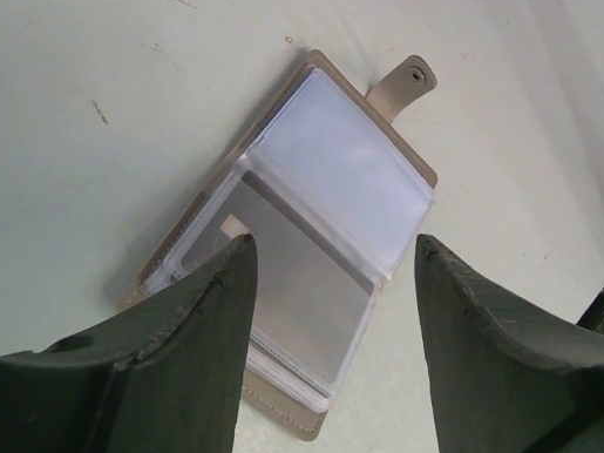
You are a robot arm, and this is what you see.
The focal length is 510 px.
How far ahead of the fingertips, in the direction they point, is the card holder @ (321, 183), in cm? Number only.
7.4
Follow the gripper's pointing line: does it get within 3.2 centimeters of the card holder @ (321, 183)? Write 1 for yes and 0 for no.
0
